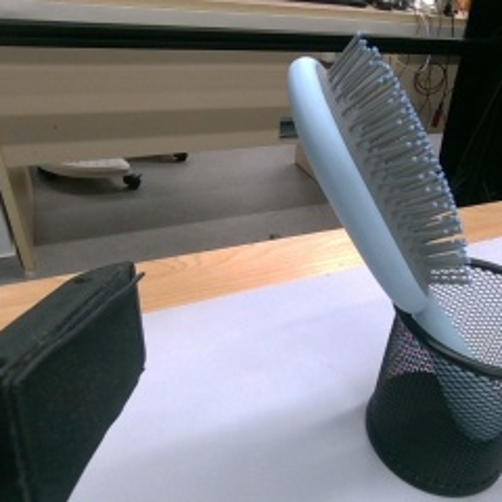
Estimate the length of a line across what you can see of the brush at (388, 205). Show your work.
True size ≈ 4.0 cm
Edge pixels: (345, 227), (444, 177)
Apparent size = √((444 - 345)² + (227 - 177)²) = 111 px
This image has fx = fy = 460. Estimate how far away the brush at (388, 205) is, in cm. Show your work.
Depth = focal length × true size / apparent size = 460 × 4.0 / 111 = 16.6 cm
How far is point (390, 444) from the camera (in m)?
0.247
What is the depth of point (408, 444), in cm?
23.7
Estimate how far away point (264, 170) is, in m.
2.097
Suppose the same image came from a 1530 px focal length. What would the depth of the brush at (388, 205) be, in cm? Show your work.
Depth = focal length × true size / apparent size = 1530 × 4.0 / 111 = 55.1 cm
